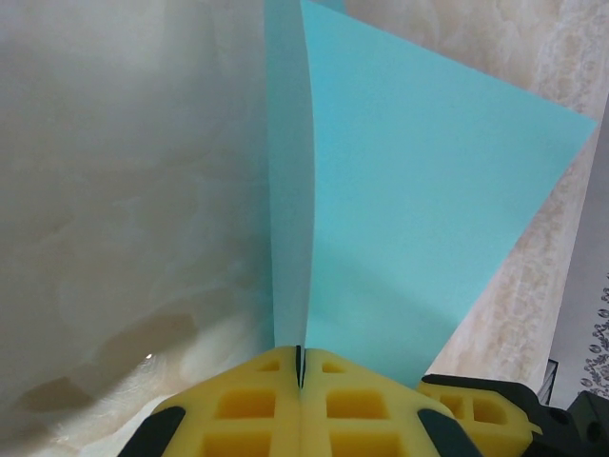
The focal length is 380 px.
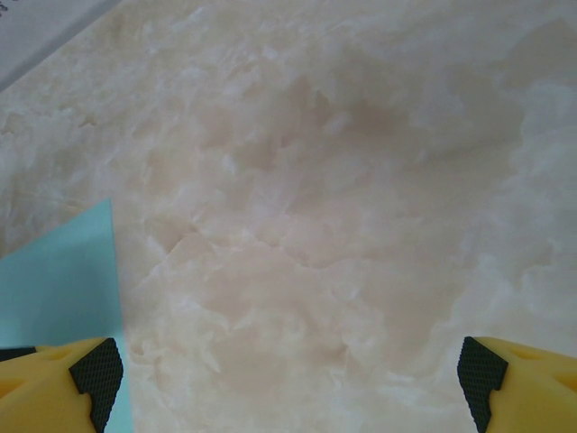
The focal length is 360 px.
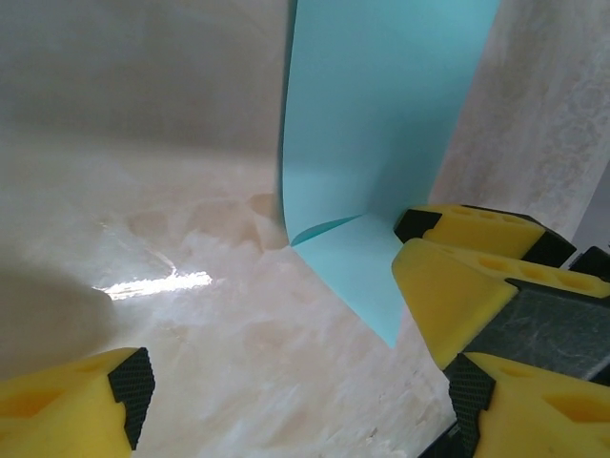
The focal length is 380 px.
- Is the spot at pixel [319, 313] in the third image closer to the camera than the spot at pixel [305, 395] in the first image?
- no
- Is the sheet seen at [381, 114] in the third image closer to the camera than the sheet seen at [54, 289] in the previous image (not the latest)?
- yes
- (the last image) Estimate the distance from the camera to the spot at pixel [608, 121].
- 0.415 m
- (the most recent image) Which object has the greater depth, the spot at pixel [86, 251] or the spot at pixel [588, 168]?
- the spot at pixel [588, 168]
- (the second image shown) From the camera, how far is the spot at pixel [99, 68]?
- 0.344 m
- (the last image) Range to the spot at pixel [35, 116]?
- 0.071 m
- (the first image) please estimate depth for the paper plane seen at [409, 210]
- 0.097 m
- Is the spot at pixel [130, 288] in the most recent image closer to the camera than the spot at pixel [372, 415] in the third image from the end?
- no
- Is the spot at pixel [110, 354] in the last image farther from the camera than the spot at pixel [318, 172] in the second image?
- no
